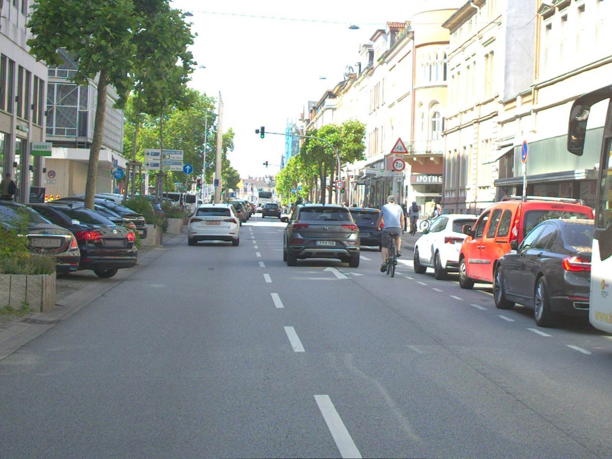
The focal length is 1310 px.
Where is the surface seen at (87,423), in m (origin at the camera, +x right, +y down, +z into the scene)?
(-1.55, 1.36, 9.30)

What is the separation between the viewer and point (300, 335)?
1557 centimetres

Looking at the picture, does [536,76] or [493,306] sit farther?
[536,76]

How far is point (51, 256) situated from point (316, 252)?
12589mm

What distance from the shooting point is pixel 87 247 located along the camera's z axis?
23.0 metres

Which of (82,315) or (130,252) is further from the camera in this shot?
(130,252)

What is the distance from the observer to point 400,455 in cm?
816

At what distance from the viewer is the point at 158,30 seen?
30813 millimetres

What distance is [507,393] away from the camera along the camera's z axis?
35.6 feet

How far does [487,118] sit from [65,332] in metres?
52.3

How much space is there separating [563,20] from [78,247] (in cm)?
3257

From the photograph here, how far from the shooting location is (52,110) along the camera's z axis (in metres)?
76.3

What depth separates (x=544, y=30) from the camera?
60.4 meters

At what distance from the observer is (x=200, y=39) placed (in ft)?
103

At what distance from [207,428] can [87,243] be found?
14287 millimetres

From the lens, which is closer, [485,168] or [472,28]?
[485,168]

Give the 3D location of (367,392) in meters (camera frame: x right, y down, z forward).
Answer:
(0.51, 1.36, 11.01)

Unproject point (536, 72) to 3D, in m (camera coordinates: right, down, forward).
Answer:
(10.63, -7.22, 60.42)

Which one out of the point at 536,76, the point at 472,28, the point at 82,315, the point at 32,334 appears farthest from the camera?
the point at 472,28

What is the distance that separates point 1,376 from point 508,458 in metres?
5.36

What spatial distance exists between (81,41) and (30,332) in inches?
663

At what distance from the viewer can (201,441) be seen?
8561mm

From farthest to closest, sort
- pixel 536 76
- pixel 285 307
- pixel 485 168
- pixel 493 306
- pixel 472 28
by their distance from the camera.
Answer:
pixel 472 28 > pixel 485 168 > pixel 536 76 > pixel 493 306 > pixel 285 307
